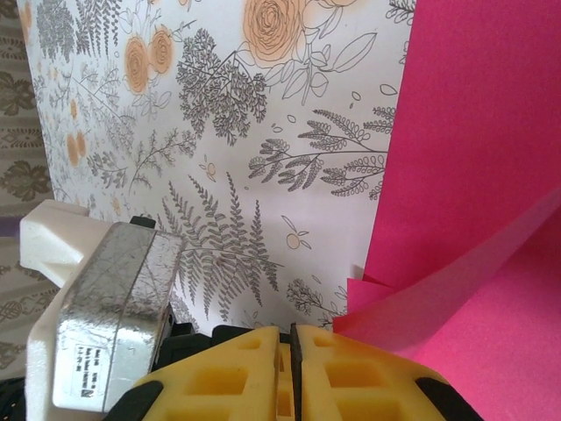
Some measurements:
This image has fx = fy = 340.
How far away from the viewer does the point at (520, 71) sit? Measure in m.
0.093 m

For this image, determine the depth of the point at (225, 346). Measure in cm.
7.6 cm

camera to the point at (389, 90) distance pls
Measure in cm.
12.1 cm

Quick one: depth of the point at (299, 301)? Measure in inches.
6.8 in

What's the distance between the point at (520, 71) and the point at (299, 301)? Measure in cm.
12.9 cm

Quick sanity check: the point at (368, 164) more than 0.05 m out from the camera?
Yes

